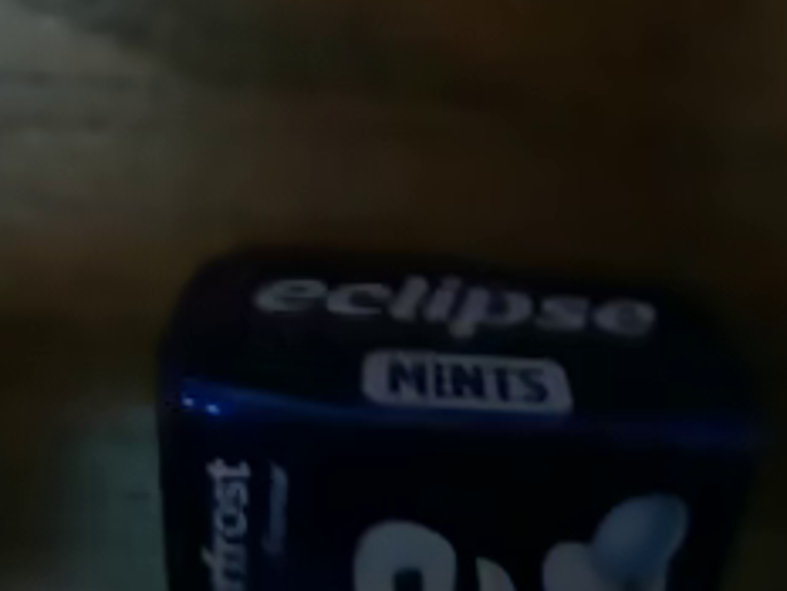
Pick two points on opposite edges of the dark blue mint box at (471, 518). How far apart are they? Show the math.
Real size ≈ 3.6 cm
Edges: (167, 518), (738, 518)
Size in pixels = 738 - 167 = 571 px
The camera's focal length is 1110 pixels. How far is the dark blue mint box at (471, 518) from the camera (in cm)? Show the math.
Distance from the camera = focal length · real size / size in pixels = 1110 · 3.6 / 571 = 7.0 cm
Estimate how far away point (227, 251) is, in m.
0.087
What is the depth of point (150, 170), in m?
0.086
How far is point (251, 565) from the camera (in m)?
0.071
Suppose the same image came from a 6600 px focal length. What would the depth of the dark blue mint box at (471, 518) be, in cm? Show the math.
Distance from the camera = focal length · real size / size in pixels = 6600 · 3.6 / 571 = 41.6 cm
